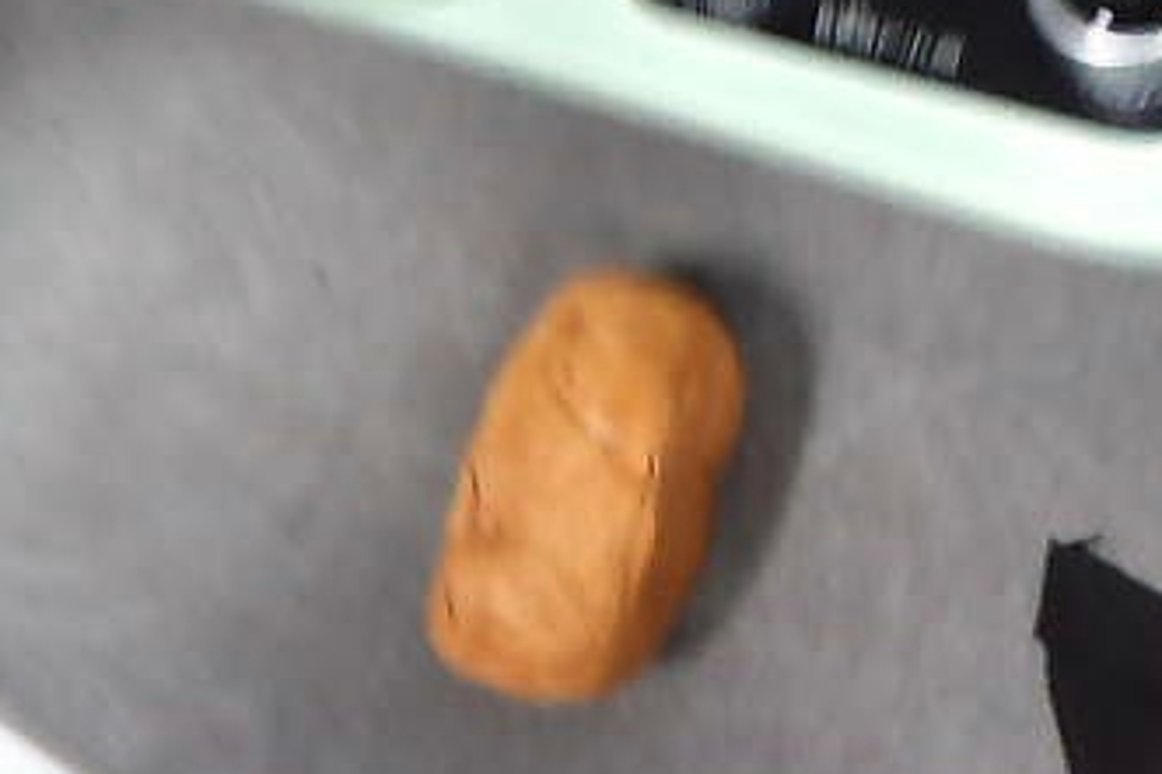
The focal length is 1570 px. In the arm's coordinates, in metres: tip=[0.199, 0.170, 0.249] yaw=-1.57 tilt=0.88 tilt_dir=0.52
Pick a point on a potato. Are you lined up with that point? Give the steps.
Potato: pixel (586, 481)
Going straight down, the gripper lands at: (1097, 744)
Error right in the picture ≈ -0.082 m
Error up in the picture ≈ 0.048 m
Picture right, in the arm's axes = (cos(yaw), sin(yaw)) = (cos(-1.57), sin(-1.57)) = (0.001, -1.000)
Picture up, in the arm's axes = (-sin(yaw), cos(yaw)) = (1.000, 0.001)
Move = error right × picture right + error up × picture up = -0.082 × (0.001, -1.000) + 0.048 × (1.000, 0.001) = (0.048, 0.082) m
New position = tip + move = (0.199, 0.170) + (0.048, 0.082) = (0.247, 0.252) m
Distance to move = √(0.048² + 0.082²) = 0.095 m
Lined up (within 0.02 m)? 0.095 ≥ 0.02, so no
